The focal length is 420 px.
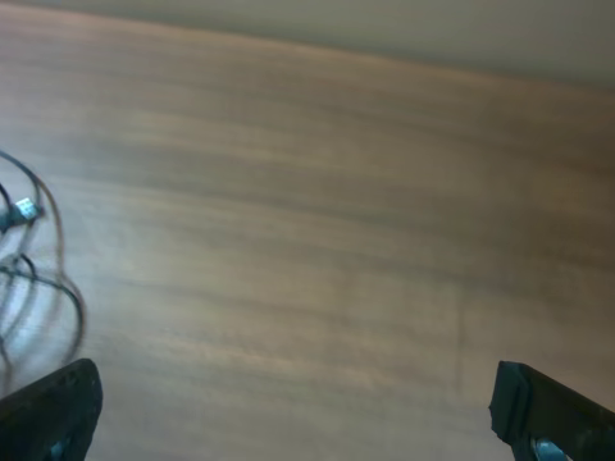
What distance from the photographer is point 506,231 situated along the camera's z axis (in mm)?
412

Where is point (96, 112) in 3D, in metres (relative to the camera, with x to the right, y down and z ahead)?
(-0.225, -0.127, 0.440)

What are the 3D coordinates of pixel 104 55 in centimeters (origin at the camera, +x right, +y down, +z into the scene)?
(-23.6, -20.3, 47.6)

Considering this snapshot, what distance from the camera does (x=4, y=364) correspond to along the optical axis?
0.323 m

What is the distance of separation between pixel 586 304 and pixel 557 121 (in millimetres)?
223

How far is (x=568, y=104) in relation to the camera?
1.636 ft

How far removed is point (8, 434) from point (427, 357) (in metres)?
0.331

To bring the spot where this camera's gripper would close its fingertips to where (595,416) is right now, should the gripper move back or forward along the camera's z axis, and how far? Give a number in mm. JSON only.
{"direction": "back", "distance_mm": 27}

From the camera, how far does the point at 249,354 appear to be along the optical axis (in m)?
0.342

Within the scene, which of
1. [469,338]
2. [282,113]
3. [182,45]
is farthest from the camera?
[182,45]

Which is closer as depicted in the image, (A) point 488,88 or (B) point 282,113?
(B) point 282,113

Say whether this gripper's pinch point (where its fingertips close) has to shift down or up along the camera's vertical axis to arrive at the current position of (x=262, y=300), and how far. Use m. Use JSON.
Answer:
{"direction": "down", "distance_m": 0.026}

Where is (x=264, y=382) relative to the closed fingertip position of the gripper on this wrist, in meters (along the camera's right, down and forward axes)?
(-0.033, 0.087, 0.238)

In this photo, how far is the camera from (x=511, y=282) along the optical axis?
0.389m

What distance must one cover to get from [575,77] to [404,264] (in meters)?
0.358

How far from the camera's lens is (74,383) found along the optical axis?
0.273 feet

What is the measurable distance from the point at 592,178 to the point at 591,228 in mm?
65

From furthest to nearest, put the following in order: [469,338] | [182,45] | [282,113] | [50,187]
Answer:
[182,45] → [282,113] → [50,187] → [469,338]

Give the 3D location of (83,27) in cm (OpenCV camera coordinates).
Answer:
(-27.0, -24.6, 49.5)

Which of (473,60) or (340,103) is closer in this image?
(340,103)

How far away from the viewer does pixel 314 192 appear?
1.362 feet

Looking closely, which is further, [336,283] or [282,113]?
[282,113]

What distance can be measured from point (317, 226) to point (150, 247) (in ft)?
0.508

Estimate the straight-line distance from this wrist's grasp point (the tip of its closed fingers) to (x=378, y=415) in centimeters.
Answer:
26.5

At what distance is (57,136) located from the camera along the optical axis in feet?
1.386

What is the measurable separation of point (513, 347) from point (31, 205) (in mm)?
456

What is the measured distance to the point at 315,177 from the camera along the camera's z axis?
16.69 inches
